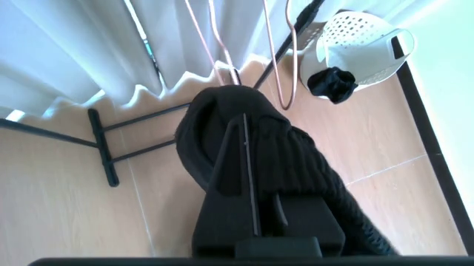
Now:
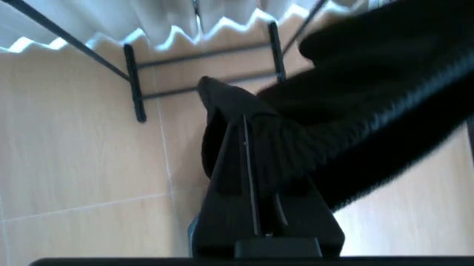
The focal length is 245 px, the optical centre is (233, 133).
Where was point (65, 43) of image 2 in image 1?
[24, 114]
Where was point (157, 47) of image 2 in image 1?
[122, 106]
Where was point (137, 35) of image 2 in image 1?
[100, 96]
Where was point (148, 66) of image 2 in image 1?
[115, 128]
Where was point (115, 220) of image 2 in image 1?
out of view
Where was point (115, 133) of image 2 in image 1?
[86, 201]
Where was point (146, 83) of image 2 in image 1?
[115, 145]
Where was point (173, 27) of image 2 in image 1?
[137, 86]
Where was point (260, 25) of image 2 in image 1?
[222, 75]
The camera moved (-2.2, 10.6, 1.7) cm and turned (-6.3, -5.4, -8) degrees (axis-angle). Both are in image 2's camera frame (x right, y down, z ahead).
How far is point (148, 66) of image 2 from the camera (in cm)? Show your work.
Same point in image 1: (115, 128)
Lens distortion: small
With the camera's turn undone = (115, 128) rotated by (6.3, 5.4, 8) degrees = (145, 87)
Disparity in y = 87 - 66 = 21 px
Pixels from centre = 87 - 133 = -46 px
Depth = (focal length × move down - pixels from centre × move ahead) / disparity = (245 × 10.6 - (-46) × 1.7) / 21 = (2597 - (-78.2)) / 21 = 2675.2 / 21 = 127.4 cm
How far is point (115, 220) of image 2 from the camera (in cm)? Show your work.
Same point in image 1: out of view, so can't triangulate
Depth ≈ 121.6 cm
